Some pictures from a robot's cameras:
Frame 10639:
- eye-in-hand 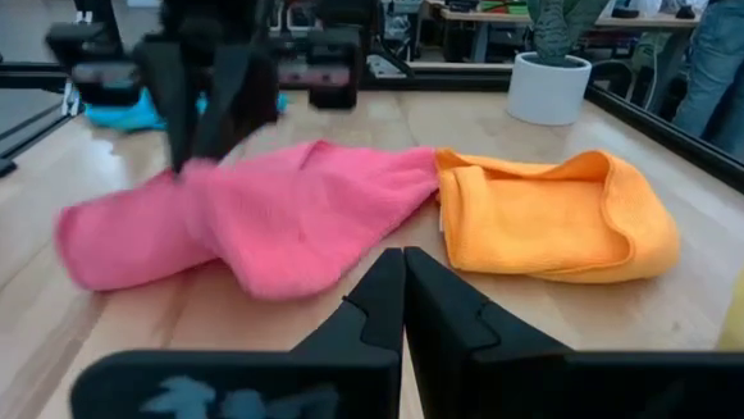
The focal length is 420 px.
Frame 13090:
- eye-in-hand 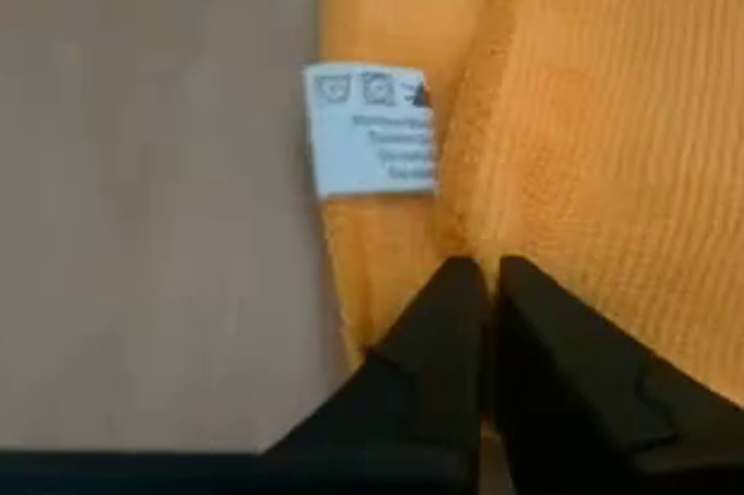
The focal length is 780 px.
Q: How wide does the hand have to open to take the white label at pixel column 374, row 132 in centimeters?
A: 2.0 centimeters
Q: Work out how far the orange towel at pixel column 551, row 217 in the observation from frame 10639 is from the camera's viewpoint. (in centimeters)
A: 30.2 centimeters
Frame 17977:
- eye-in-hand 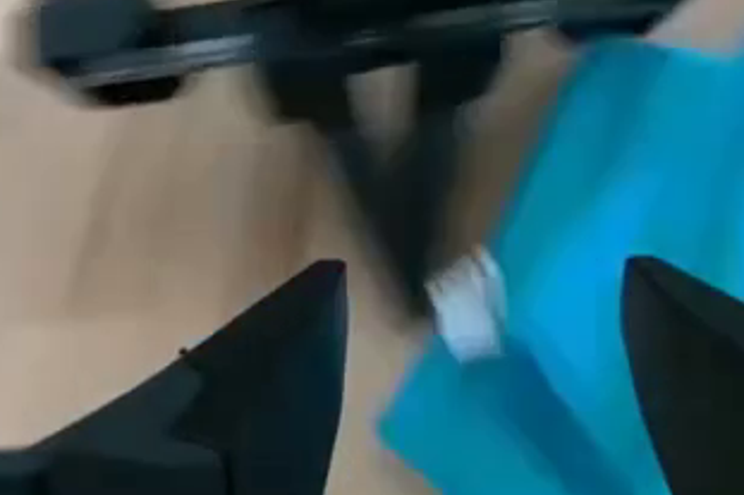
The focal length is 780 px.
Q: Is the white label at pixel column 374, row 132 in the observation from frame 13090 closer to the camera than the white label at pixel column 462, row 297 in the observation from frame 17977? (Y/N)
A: Y
